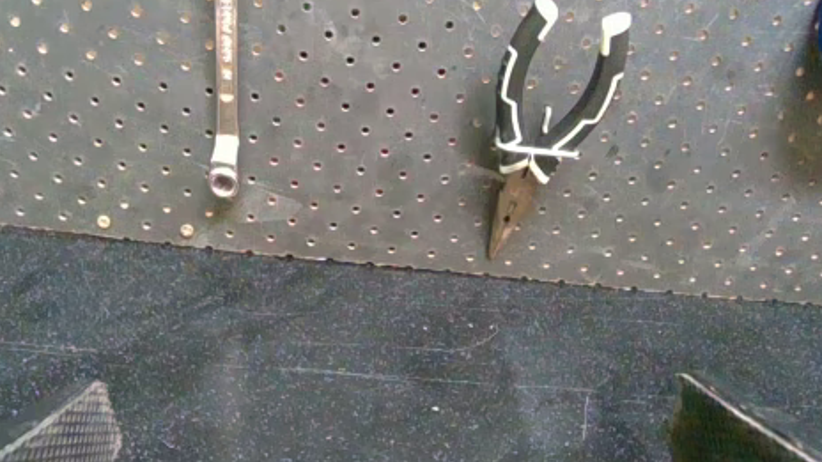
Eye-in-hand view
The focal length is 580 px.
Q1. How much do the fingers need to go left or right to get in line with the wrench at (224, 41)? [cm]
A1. 9.8 left

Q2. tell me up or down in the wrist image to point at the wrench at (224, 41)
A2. up

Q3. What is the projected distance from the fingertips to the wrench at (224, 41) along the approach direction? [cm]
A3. 23.8

